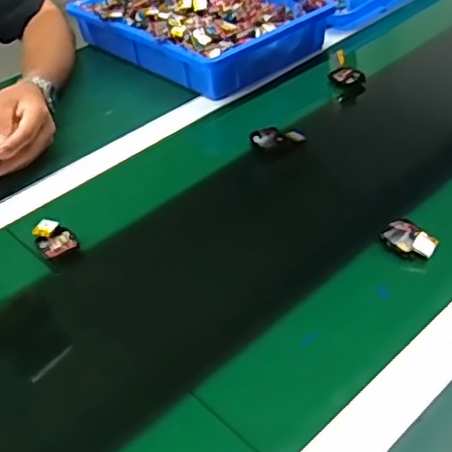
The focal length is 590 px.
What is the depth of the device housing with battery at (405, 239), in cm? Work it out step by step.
Endpoints: (386, 225), (432, 256)
True size ≈ 5.1 cm
Apparent size = sqrt((432 - 386)^2 + (256 - 225)^2) = 55 px
Depth = focal length * true size / apparent size = 590 * 5.1 / 55 = 54.7 cm
